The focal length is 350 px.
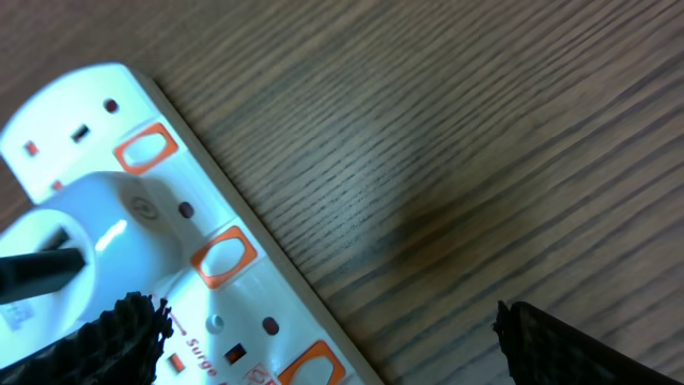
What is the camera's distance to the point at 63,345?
65 millimetres

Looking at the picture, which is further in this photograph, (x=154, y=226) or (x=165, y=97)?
(x=165, y=97)

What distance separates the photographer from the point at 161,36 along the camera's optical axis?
0.170 meters

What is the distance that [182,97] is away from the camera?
167 mm

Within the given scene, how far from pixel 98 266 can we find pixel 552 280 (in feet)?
0.532

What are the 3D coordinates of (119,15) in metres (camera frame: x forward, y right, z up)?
(0.175, -0.112, 0.089)

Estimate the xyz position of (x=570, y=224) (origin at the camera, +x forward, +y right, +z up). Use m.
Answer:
(0.139, 0.093, -0.014)

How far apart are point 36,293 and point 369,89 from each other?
0.444ft

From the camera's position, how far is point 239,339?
0.130 m

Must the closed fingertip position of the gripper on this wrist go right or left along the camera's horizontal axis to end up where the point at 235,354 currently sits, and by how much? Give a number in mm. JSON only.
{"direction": "left", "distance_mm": 39}

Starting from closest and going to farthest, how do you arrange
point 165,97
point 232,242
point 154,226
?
1. point 154,226
2. point 232,242
3. point 165,97

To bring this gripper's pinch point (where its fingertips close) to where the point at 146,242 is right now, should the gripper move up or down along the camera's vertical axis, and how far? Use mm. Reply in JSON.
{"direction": "up", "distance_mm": 19}

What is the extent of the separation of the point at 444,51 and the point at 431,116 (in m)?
0.029

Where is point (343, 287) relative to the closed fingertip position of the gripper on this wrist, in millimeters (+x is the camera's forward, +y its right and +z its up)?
(56, 2, -7)

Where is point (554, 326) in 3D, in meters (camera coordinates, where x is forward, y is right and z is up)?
(0.076, 0.048, -0.030)

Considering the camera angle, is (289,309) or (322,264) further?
(322,264)

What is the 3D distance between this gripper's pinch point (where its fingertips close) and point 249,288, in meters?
0.051

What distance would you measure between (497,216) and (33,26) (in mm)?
249

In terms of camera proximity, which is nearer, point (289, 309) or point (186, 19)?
point (289, 309)

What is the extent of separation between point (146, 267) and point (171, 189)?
0.127 ft

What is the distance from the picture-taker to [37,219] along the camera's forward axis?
0.107 m

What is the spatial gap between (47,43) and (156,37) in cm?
6.2

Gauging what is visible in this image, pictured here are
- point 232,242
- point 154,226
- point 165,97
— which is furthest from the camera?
point 165,97

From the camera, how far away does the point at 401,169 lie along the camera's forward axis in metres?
0.150

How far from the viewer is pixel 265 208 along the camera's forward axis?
0.158 meters

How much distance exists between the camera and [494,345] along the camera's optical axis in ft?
0.461

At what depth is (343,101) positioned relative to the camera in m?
0.155
